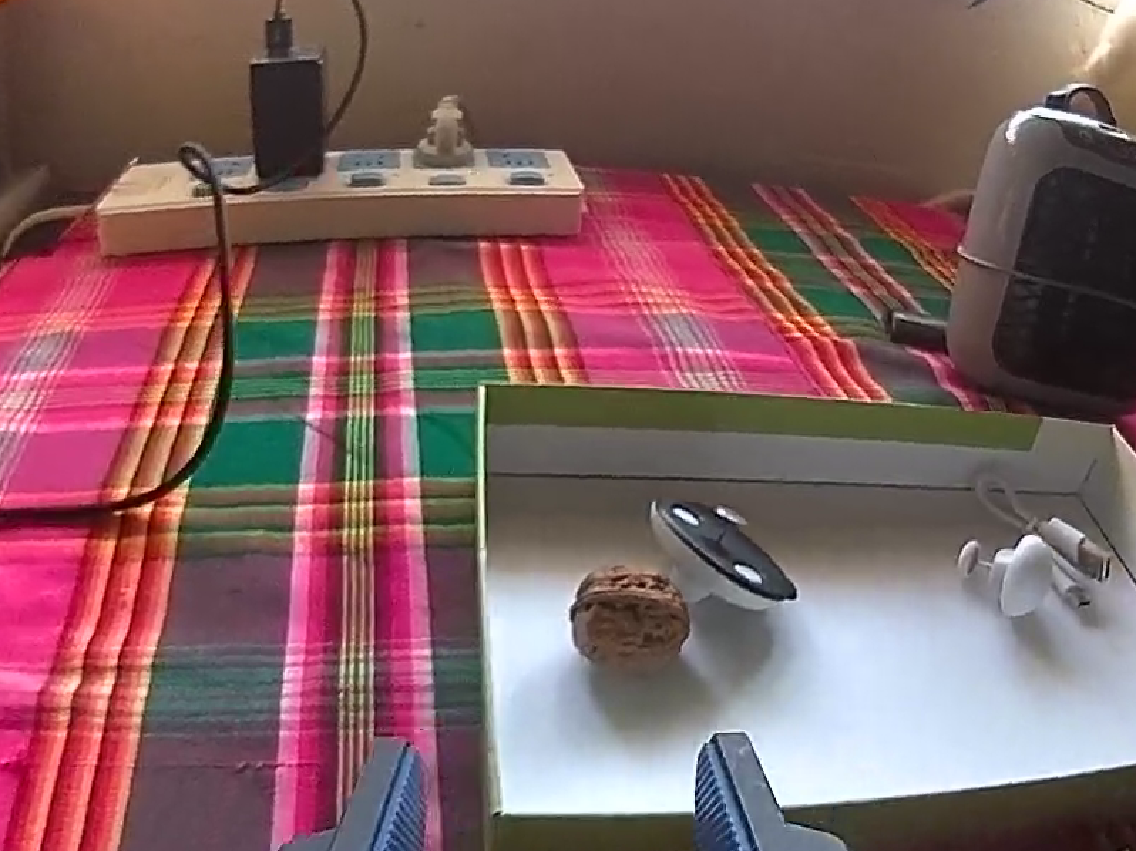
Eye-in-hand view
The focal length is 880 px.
[request] Which would be less likely to stick out past the edges of a small coaster if placed on it, the box located at 908,722 or the walnut?
[reply] the walnut
[request] If a label said the walnut is longer than the box located at 908,722, would the label be inaccurate?
[reply] yes
[request] Would rotating the camera to the left push the box located at 908,722 further from the centre of view?
[reply] yes
